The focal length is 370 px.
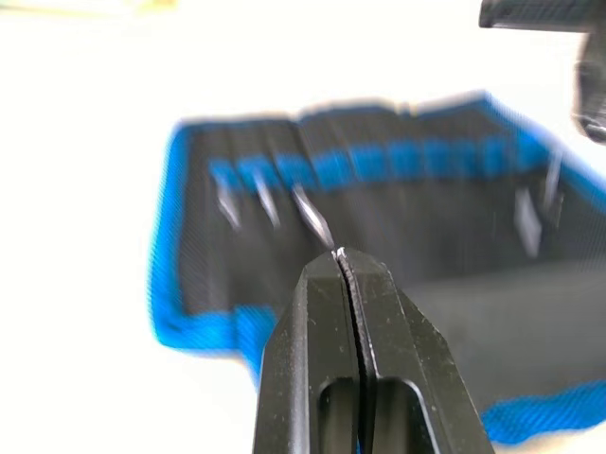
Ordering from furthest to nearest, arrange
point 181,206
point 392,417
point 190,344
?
point 181,206
point 190,344
point 392,417

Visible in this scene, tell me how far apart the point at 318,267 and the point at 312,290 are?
0.012 m

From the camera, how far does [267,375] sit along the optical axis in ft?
0.199

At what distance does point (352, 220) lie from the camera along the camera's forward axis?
0.184m

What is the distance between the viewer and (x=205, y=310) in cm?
14.3

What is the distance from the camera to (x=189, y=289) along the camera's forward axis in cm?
14.8

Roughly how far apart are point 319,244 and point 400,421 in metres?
0.117

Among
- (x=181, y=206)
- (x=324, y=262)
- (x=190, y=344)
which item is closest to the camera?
(x=324, y=262)

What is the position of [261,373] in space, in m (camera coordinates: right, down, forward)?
(-0.007, 0.024, 0.062)

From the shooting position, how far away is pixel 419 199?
196mm

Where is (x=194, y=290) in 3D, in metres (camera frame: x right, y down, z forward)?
(-0.043, 0.026, 0.148)

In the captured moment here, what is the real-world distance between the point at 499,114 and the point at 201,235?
19.3 centimetres

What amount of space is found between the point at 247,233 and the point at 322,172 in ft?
0.189

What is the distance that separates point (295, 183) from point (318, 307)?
0.134m

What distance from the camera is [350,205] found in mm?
190

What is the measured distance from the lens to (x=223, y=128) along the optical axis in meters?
0.216

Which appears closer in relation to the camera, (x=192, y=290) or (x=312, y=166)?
(x=192, y=290)

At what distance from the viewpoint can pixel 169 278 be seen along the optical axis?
14.3 centimetres

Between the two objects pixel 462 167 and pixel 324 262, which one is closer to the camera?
pixel 324 262

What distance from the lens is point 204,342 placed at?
12.4cm

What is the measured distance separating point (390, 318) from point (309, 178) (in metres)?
0.141

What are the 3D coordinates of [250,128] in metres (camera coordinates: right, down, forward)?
(-0.031, -0.058, 0.220)

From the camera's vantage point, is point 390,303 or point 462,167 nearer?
point 390,303
